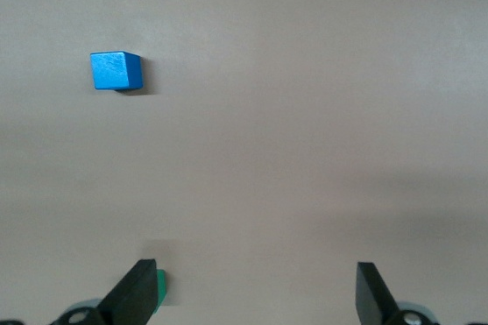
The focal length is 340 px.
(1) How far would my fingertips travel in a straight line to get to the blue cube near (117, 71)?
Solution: 0.404 m
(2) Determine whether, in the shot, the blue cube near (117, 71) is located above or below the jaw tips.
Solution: above
